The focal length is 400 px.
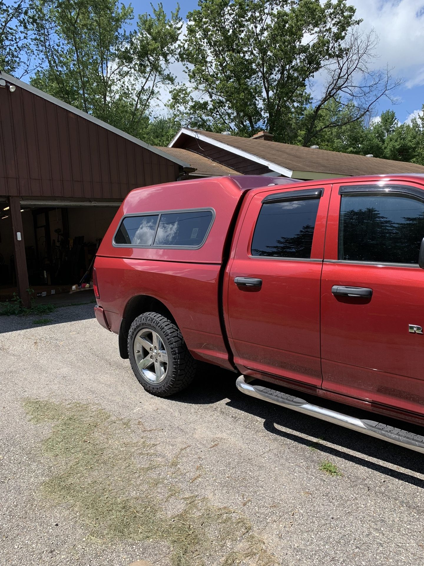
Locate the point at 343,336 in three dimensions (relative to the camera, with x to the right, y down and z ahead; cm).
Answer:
(89, 36, 273)

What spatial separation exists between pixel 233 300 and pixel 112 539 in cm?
184

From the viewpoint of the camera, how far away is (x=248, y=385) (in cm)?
336

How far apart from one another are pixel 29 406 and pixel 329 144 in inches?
1745

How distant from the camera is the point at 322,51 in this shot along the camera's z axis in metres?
30.1

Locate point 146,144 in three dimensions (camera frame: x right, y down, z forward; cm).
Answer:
(-187, -396, 1150)

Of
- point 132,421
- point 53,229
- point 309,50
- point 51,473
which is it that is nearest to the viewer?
point 51,473

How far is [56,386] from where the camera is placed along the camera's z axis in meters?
4.68

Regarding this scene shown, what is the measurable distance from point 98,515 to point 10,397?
242 cm

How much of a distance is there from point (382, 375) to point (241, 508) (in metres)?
1.23

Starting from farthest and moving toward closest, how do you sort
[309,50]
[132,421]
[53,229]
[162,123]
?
[162,123] → [309,50] → [53,229] → [132,421]

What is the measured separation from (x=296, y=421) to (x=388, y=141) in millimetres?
43102

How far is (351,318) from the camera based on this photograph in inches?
105

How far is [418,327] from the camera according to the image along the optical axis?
2.39 m

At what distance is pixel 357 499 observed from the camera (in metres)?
2.58

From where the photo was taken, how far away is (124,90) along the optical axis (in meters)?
33.8

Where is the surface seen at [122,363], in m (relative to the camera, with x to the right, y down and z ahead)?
(-1.20, 1.07, 5.42)

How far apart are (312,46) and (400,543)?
34.3 m

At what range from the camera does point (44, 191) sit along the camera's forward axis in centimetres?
981

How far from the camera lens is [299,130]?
33875mm

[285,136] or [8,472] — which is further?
[285,136]

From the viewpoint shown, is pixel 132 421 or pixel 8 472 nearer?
pixel 8 472

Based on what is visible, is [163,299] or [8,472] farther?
[163,299]
